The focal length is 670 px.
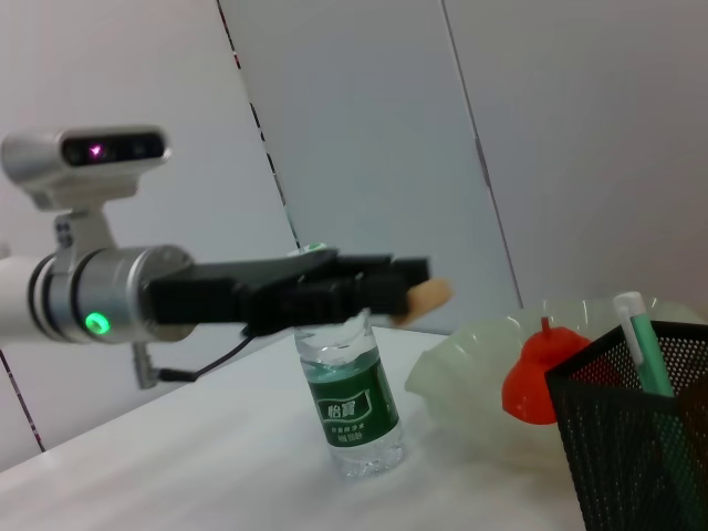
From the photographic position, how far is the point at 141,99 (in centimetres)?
86.3

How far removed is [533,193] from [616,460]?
33.4cm

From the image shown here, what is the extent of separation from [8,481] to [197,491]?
0.290 m

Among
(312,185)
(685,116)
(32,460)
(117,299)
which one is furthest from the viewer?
(312,185)

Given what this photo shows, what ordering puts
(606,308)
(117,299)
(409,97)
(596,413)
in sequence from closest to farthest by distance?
(596,413)
(117,299)
(606,308)
(409,97)

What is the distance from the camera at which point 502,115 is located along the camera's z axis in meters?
0.600

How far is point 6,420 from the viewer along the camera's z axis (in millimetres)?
792

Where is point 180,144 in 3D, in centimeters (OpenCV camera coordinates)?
(-24.0, -16.3, 89.3)

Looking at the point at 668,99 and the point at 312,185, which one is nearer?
the point at 668,99

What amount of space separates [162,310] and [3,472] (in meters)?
0.526

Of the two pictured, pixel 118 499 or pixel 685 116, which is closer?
pixel 685 116

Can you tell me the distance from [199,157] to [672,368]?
70.0 centimetres

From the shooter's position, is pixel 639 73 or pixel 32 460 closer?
pixel 639 73

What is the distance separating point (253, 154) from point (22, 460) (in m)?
0.485

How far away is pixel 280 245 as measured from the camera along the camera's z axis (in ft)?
3.204

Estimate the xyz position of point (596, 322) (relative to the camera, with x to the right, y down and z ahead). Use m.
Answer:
(0.201, 0.047, 0.575)

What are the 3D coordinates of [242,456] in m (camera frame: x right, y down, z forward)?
(-0.110, 0.176, 0.624)

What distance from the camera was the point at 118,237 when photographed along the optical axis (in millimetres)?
853

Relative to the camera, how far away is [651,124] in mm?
495

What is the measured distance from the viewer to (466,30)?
599mm

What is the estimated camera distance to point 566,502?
415 mm

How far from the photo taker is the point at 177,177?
89.1 centimetres

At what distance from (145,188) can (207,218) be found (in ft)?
0.295
